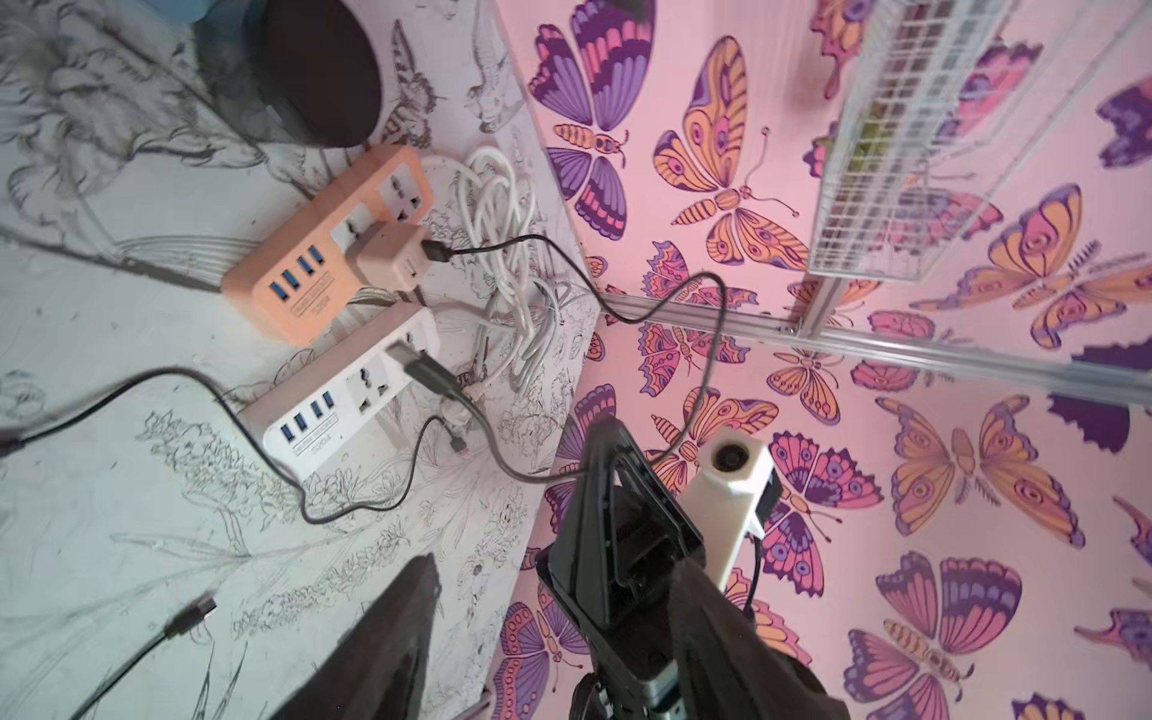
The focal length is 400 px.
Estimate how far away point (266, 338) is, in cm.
26.5
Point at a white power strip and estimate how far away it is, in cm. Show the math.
Pixel: (336, 405)
Opposite edges: (265, 450), (435, 325)
Apparent size = sqrt((435 - 265)**2 + (450 - 325)**2) = 211 px
True size ~ 15.4 cm
Distance = focal length * true size / apparent size = 400 * 15.4 / 211 = 29.2 cm
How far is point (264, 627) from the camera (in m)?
0.300
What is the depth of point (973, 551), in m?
0.594
